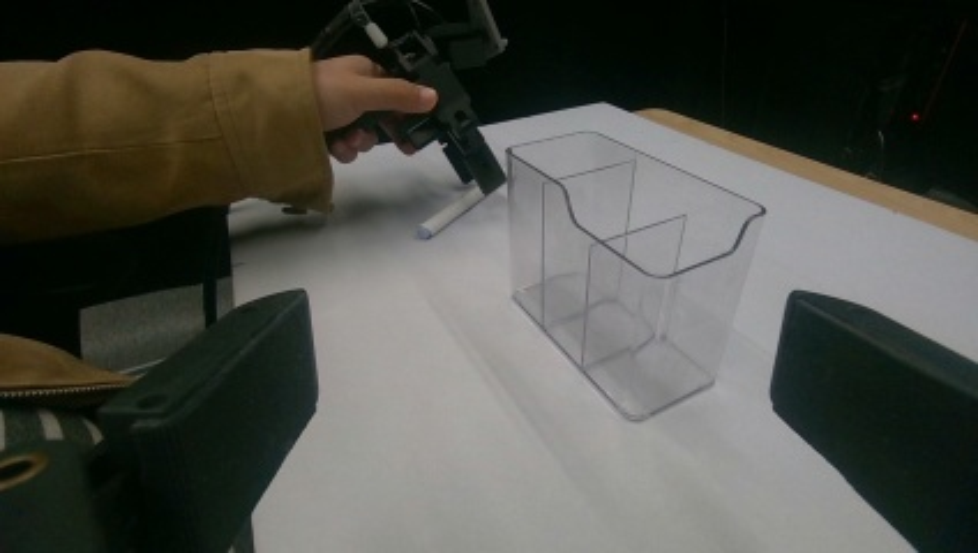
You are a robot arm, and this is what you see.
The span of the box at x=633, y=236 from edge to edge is 13.0 centimeters.
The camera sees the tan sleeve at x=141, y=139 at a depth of 32.2 centimeters.
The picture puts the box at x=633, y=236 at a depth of 24.6 centimeters.
